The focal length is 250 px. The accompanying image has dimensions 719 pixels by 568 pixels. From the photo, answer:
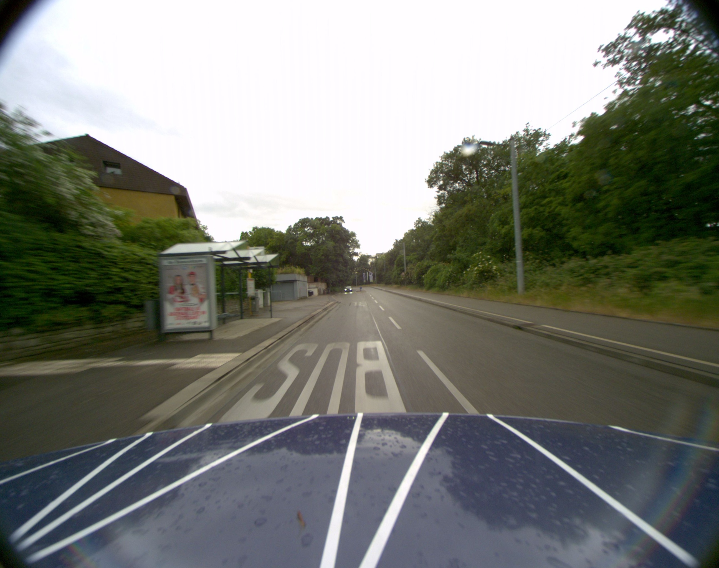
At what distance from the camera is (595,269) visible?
1091 centimetres

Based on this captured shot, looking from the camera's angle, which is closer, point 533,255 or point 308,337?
point 308,337

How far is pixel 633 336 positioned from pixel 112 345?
13799 mm

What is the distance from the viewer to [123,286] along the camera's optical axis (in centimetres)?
758

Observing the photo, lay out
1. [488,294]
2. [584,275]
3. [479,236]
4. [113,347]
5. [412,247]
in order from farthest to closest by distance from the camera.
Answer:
[412,247] → [479,236] → [488,294] → [584,275] → [113,347]

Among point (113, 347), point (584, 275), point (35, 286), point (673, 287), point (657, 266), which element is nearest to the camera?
point (35, 286)

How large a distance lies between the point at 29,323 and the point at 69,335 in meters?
0.97

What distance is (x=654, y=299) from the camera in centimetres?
802

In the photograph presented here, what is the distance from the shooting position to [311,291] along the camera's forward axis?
41296 millimetres

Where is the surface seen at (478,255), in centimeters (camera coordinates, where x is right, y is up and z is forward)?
(1038, 274, 2220)

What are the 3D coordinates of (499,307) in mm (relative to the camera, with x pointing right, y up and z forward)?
(6909, -1053, 12552)

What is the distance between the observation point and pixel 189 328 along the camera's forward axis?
6.71 meters

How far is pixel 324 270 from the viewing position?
54146 millimetres

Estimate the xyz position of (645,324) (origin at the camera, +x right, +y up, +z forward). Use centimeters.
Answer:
(774, -103, 687)

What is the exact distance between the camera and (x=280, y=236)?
61.8 metres

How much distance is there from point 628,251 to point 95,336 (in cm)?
1992

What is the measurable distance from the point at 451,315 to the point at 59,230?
13.8 m

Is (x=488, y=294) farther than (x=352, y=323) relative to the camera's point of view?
Yes

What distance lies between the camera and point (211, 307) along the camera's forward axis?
6.79 meters

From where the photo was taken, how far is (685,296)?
7489mm

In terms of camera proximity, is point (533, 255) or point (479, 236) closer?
point (533, 255)

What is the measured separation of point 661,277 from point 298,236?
2138 inches

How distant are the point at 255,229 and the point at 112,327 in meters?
72.3
